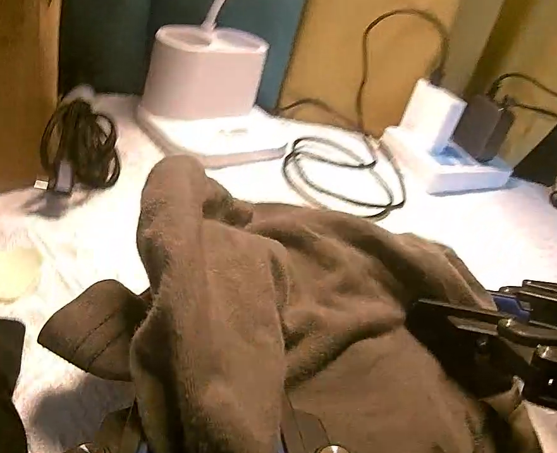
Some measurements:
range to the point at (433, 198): 13.1 inches
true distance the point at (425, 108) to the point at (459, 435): 11.3 inches
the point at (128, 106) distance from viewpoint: 11.4 inches
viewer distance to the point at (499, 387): 5.9 inches
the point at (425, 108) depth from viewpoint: 13.2 inches
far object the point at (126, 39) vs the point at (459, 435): the point at (126, 39)
